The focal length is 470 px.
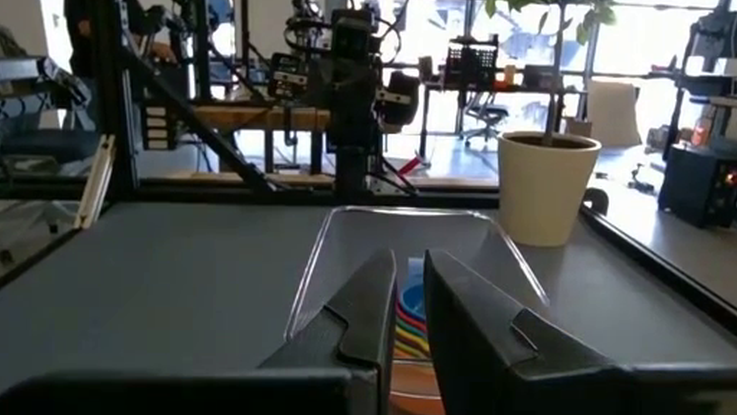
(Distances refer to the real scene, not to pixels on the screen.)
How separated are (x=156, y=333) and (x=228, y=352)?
72 millimetres

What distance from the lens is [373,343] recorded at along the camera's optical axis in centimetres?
6.5

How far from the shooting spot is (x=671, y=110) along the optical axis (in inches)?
168.72

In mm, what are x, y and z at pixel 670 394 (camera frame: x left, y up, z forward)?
(-23, -14, 35)

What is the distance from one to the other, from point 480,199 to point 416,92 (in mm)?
284

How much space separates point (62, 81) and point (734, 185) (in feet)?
13.778

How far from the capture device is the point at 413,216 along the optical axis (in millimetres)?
692

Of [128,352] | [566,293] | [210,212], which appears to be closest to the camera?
[128,352]

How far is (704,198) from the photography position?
136.51 inches

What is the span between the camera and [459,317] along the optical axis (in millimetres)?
77

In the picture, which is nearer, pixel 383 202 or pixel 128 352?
pixel 128 352

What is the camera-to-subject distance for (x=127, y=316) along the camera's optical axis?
429mm

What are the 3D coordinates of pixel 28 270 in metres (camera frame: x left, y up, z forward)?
(0.371, -0.068, 0.510)

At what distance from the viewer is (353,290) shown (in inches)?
3.23

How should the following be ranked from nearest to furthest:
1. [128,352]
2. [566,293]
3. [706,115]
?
[128,352], [566,293], [706,115]

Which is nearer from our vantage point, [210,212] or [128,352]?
[128,352]

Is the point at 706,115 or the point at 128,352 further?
the point at 706,115

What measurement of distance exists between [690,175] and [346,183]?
378.6cm

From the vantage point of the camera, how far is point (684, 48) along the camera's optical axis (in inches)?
158.38

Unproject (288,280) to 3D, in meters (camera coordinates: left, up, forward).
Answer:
(0.086, -0.079, 0.512)

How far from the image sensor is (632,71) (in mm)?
4375

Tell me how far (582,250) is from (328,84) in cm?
39.6

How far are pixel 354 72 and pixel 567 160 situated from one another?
0.288 m
